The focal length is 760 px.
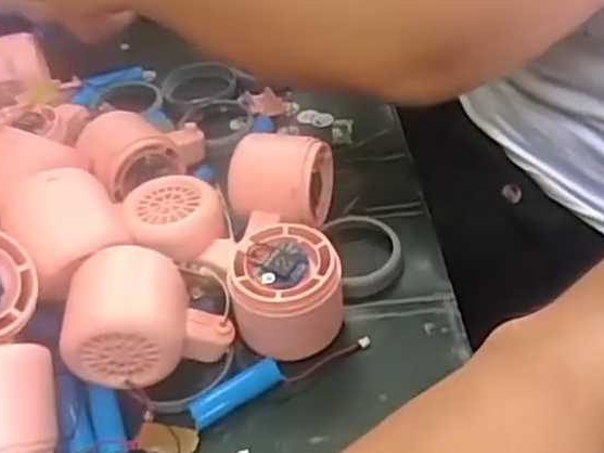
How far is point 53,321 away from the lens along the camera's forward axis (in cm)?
41.5

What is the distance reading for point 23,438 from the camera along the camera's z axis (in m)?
0.327

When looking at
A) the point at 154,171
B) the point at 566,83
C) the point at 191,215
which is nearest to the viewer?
the point at 191,215

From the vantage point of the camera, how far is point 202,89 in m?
0.624

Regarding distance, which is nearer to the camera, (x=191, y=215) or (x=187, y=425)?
(x=187, y=425)

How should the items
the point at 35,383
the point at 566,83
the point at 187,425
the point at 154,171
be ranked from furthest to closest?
the point at 566,83 > the point at 154,171 > the point at 187,425 > the point at 35,383

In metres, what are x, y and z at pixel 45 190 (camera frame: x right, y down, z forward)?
(-0.133, -0.019, 0.396)

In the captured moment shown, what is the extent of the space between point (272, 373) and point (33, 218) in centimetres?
14.6

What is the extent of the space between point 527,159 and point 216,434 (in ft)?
1.334

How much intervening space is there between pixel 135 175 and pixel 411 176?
0.181 meters

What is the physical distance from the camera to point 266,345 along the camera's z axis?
0.409 m

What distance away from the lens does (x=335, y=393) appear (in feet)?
1.276

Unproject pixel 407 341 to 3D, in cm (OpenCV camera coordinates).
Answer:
(5.7, 6.2, 40.9)

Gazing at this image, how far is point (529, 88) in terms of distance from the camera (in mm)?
638

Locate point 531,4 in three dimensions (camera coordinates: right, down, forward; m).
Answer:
(0.144, -0.139, 0.471)

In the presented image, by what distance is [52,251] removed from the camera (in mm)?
390

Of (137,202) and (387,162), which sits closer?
(137,202)

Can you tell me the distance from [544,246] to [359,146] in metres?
0.242

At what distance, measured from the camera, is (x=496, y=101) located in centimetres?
65.5

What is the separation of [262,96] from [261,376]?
0.259 m

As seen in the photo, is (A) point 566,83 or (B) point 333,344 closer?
(B) point 333,344

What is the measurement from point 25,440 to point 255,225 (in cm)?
18.3

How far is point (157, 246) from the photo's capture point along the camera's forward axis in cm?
41.9
